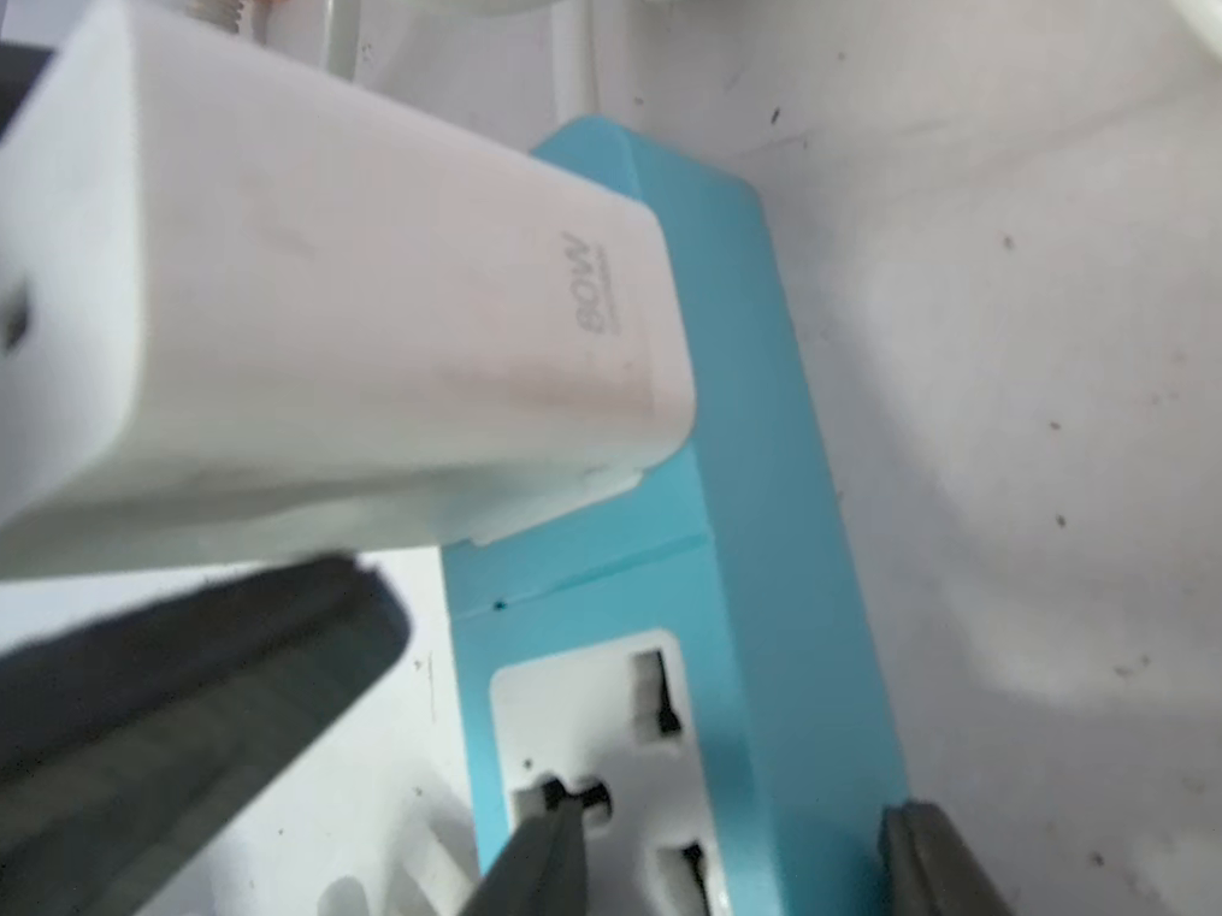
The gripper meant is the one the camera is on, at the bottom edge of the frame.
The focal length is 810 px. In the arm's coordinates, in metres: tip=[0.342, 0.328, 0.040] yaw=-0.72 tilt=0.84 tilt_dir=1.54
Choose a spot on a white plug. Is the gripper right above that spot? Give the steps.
White plug: at (284, 326)
Going straight down, the gripper lands at: (730, 854)
Error right in the image ≈ 0.002 m
Error up in the image ≈ 0.048 m
Image right, in the arm's axes = (cos(yaw), sin(yaw)) = (cos(-0.72), sin(-0.72)) = (0.752, -0.659)
Image up, in the arm's axes = (-sin(yaw), cos(yaw)) = (0.659, 0.752)
Move = error right × image right + error up × image up = 0.002 × (0.752, -0.659) + 0.048 × (0.659, 0.752) = (0.033, 0.035) m
Goal = tip + move = (0.342, 0.328) + (0.033, 0.035) = (0.375, 0.363) m
Length of the move = √(0.033² + 0.035²) = 0.048 m
Lined up (within 0.02 m)? 0.048 ≥ 0.02, so no
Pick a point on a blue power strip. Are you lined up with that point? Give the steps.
Blue power strip: at (709, 556)
Going straight down, the gripper lands at: (730, 854)
Error right in the image ≈ 0.004 m
Error up in the image ≈ 0.032 m
Image right, in the arm's axes = (cos(yaw), sin(yaw)) = (cos(-0.72), sin(-0.72)) = (0.752, -0.659)
Image up, in the arm's axes = (-sin(yaw), cos(yaw)) = (0.659, 0.752)
Move = error right × image right + error up × image up = 0.004 × (0.752, -0.659) + 0.032 × (0.659, 0.752) = (0.024, 0.021) m
Goal = tip + move = (0.342, 0.328) + (0.024, 0.021) = (0.366, 0.349) m
Length of the move = √(0.024² + 0.021²) = 0.032 m
Lined up (within 0.02 m)? 0.032 ≥ 0.02, so no
